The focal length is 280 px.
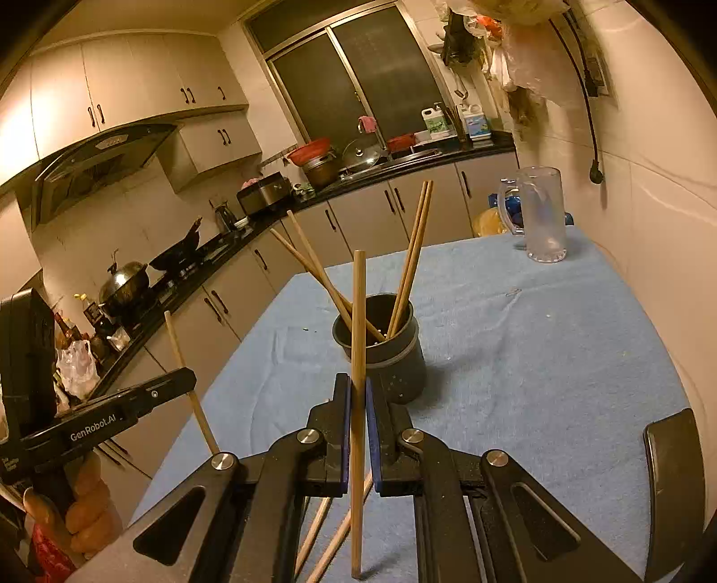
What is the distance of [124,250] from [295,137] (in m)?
1.423

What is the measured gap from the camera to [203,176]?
4.817ft

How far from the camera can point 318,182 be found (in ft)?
5.685

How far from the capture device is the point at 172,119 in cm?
106.1

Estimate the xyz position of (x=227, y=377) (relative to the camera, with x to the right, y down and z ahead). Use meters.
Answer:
(-0.228, 0.122, 0.450)

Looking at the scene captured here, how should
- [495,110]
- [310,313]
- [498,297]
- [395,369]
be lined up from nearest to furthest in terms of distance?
[395,369]
[498,297]
[310,313]
[495,110]

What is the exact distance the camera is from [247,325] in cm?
128.4

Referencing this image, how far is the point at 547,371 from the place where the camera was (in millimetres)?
234

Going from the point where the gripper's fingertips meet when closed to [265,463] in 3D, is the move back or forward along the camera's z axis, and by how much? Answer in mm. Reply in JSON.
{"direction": "back", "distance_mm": 67}

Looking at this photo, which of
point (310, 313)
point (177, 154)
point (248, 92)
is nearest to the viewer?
point (310, 313)

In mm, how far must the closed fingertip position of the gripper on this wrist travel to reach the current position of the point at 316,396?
231

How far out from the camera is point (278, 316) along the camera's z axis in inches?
22.24

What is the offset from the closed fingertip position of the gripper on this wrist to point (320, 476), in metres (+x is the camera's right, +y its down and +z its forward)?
(-0.010, 0.007, -0.067)

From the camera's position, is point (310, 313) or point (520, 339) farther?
point (310, 313)

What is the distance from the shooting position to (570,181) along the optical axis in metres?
0.554

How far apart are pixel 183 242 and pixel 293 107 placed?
1.386 meters

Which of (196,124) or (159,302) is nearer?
(159,302)

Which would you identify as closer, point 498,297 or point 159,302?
point 498,297

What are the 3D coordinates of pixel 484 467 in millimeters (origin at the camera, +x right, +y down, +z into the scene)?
(36, 44, 61)

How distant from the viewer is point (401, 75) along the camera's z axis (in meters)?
1.362

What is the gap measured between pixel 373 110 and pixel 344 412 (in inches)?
82.14

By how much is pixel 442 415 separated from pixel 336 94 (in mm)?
2118

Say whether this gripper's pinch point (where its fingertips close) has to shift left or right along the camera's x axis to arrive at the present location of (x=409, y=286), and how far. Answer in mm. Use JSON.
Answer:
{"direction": "right", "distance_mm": 52}

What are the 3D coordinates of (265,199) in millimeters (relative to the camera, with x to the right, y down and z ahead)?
(-537, -670, 1516)

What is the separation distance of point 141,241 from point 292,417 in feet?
5.059

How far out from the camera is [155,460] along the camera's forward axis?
0.706 m

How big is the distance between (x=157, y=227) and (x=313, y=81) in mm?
1492
